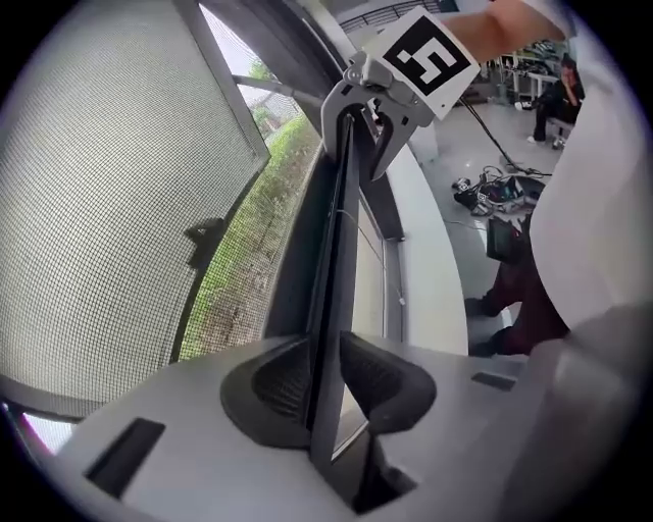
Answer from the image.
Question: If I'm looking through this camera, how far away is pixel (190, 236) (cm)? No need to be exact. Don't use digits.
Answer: Twenty-eight centimetres.

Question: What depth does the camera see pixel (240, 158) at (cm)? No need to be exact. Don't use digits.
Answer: Forty centimetres.

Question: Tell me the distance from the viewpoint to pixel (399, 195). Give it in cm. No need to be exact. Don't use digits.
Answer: One hundred three centimetres.

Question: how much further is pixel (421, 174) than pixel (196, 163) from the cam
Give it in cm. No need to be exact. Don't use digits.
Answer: Seventy-five centimetres.

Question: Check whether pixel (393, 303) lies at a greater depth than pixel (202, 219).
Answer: Yep.

